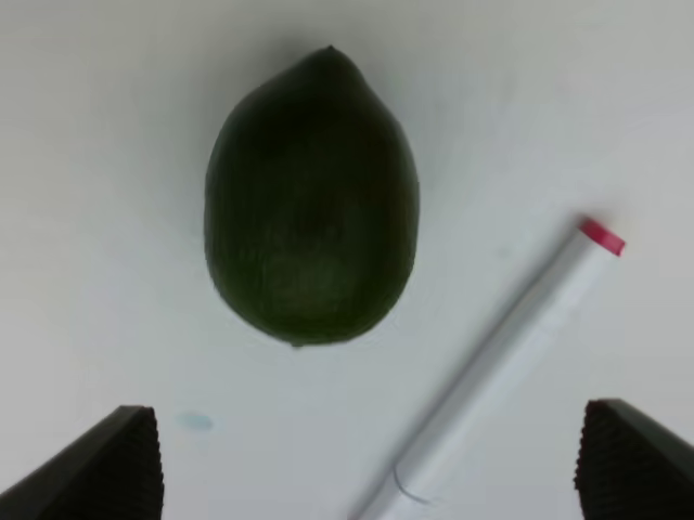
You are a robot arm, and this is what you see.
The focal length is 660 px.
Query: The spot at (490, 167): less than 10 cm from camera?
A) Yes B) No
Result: B) No
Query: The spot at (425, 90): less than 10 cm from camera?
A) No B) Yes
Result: A) No
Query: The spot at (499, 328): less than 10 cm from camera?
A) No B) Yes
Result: A) No
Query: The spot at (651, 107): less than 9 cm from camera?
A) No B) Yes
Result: A) No
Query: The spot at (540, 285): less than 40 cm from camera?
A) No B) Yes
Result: B) Yes
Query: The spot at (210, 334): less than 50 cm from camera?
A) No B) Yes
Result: B) Yes
